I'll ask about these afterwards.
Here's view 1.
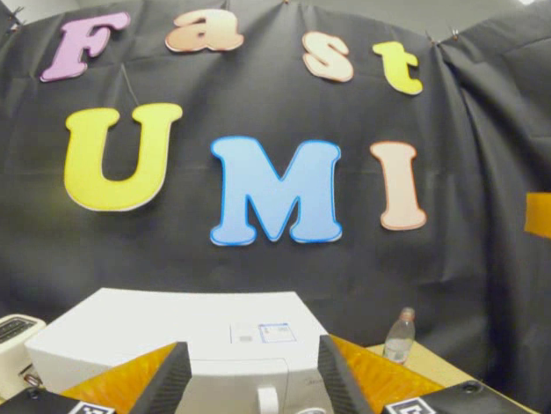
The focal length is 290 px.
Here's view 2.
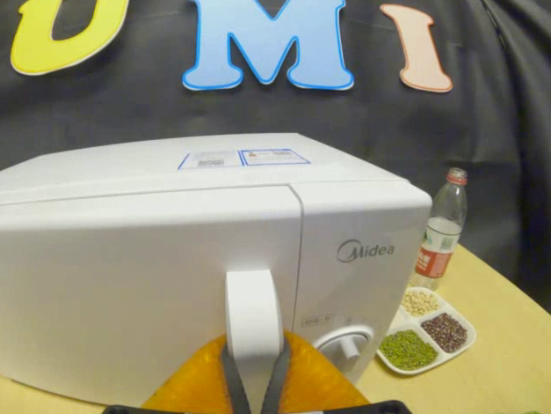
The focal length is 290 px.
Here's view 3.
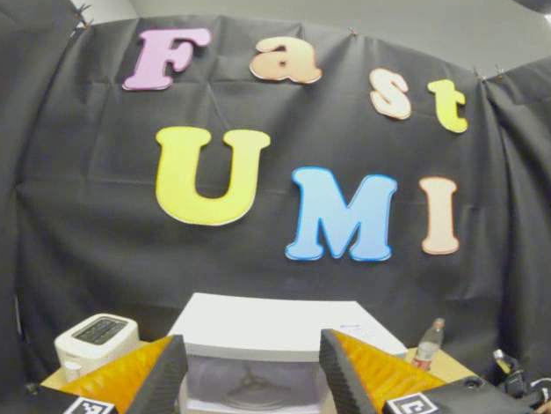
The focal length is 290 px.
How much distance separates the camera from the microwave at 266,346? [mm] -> 410 millimetres
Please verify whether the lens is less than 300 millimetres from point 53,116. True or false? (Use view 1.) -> false
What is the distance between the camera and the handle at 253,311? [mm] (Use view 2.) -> 111 millimetres
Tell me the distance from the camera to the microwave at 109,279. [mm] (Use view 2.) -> 115 millimetres
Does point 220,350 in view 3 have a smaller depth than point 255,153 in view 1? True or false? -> true
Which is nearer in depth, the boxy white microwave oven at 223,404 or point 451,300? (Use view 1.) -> the boxy white microwave oven at 223,404
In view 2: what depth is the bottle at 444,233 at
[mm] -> 363 millimetres
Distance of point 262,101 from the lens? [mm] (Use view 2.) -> 528 millimetres
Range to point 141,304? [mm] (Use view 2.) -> 125 millimetres
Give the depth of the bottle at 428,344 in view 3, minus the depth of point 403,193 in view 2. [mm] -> 452 millimetres
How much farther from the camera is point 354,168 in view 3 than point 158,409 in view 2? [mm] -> 824 millimetres
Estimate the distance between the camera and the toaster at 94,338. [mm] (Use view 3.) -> 452 millimetres
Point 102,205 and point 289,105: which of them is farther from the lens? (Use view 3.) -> point 289,105
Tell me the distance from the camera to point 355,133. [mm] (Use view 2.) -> 586 millimetres
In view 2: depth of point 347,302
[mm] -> 151 millimetres
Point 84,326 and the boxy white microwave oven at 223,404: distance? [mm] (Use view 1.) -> 242 millimetres
